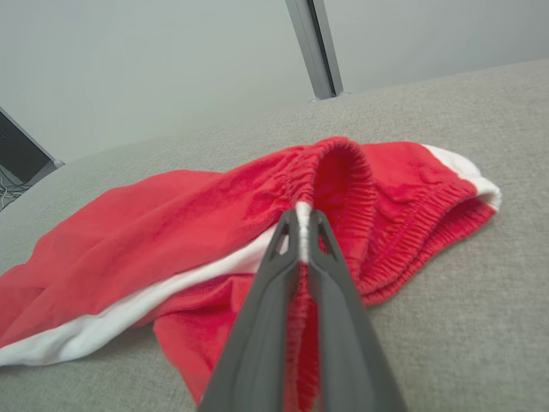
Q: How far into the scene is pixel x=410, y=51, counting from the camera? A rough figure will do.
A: around 483 millimeters
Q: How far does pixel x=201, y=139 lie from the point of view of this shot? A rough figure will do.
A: around 359 millimeters
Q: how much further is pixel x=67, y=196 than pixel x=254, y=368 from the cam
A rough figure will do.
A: around 329 millimeters
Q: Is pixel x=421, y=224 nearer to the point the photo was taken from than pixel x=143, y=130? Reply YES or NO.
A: YES
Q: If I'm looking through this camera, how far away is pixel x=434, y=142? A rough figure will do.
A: around 184 millimeters
